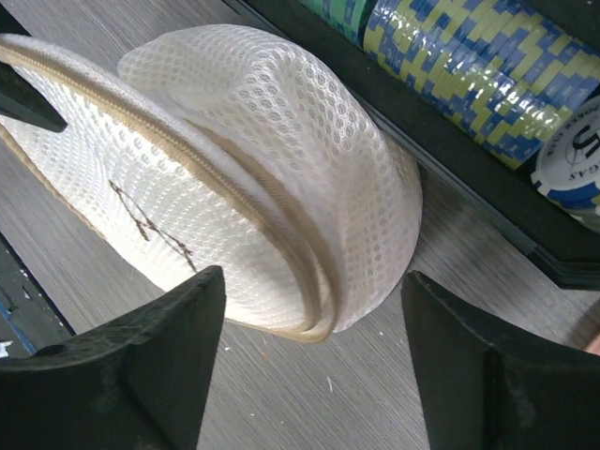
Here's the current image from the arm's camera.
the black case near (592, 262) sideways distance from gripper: 89 mm to the right.
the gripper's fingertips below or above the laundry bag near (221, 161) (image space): Below.
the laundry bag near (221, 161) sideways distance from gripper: 24 mm to the left.
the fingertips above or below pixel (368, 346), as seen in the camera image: Above.
